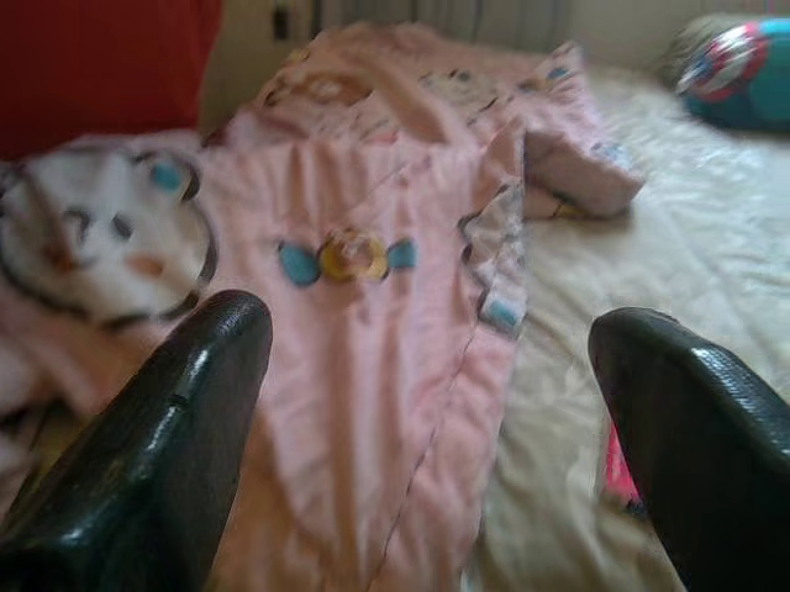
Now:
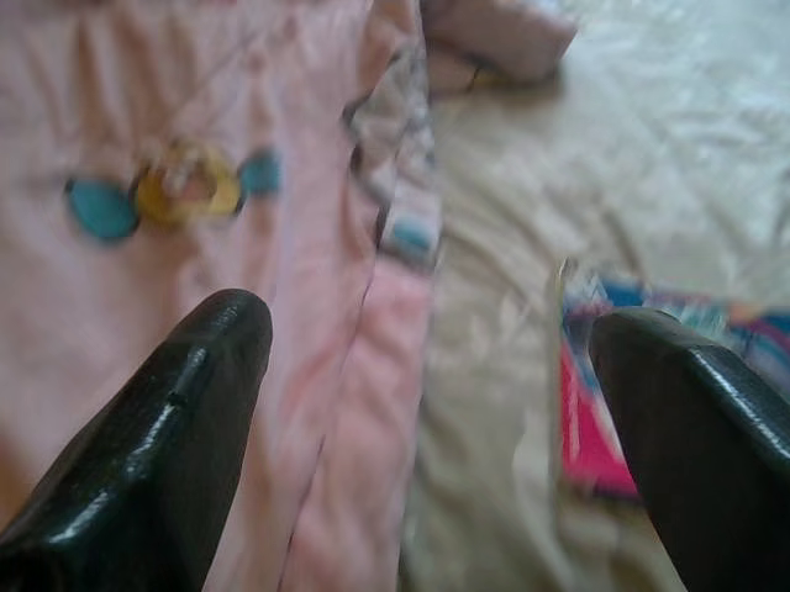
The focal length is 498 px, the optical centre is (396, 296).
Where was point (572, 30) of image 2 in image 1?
[640, 181]
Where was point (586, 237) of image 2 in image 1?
hidden
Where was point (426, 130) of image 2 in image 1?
[519, 241]
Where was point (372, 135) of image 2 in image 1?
[480, 239]
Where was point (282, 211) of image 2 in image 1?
[414, 282]
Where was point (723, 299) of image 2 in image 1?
hidden
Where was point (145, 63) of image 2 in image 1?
[332, 175]
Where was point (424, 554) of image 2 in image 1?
[496, 524]
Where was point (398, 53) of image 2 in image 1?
[504, 186]
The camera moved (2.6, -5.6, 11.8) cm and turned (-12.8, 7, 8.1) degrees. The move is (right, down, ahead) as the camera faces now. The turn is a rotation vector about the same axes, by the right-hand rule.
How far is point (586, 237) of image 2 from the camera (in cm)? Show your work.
Same point in image 1: hidden, so can't triangulate
Estimated depth ≈ 38.6 cm
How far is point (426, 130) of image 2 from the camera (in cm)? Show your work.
Same point in image 1: (519, 241)
Lens distortion: small
Without the rotation = (519, 241) rotated by (12.8, -7, -8.1) degrees = (444, 113)
Shift in x = 444 - 426 = 18 px
Pixels from centre = 444 - 396 = 48 px
Depth = (focal length * move right - pixels from centre * move ahead) / shift = (498 * 2.6 - 48 * 11.8) / 18 = (1294.8 - 566.4) / 18 = 728.4 / 18 = 40.5 cm
